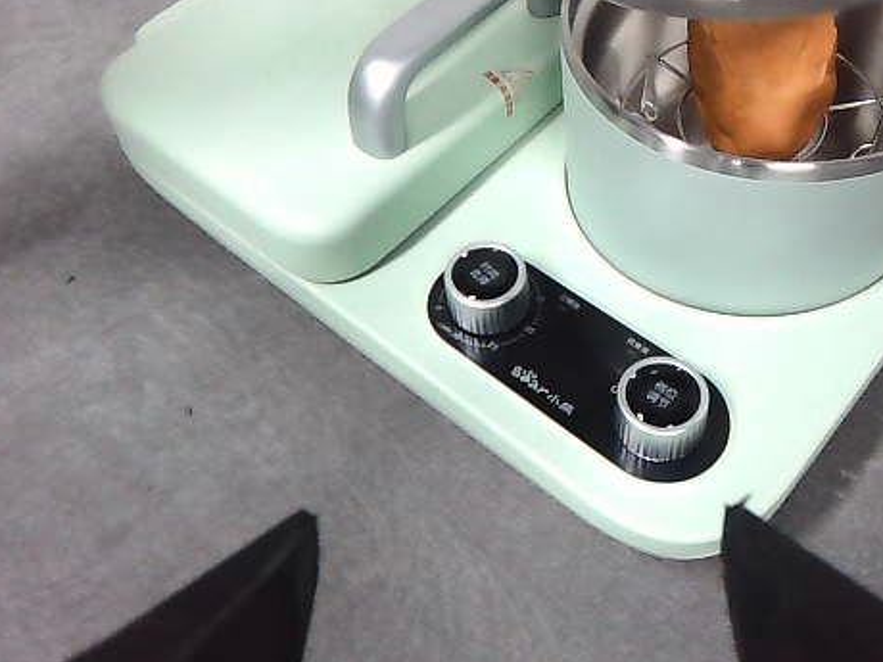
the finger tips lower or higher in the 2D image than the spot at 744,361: Lower
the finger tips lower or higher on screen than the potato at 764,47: Lower
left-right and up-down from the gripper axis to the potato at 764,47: Right by 0.089 metres; up by 0.054 metres
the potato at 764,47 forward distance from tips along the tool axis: 0.223 metres
